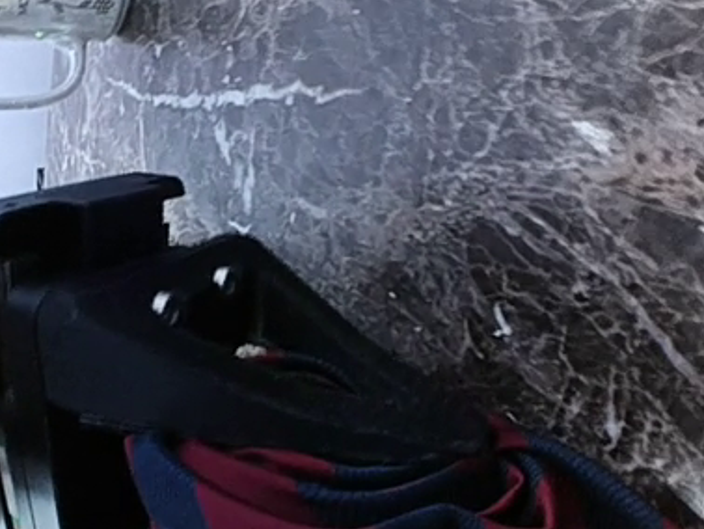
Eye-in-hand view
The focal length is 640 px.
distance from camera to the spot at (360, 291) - 16.3 cm.
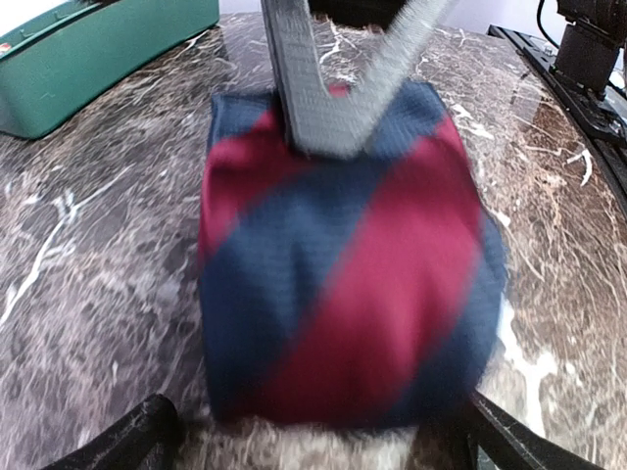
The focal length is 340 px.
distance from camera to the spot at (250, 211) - 5.8 cm.
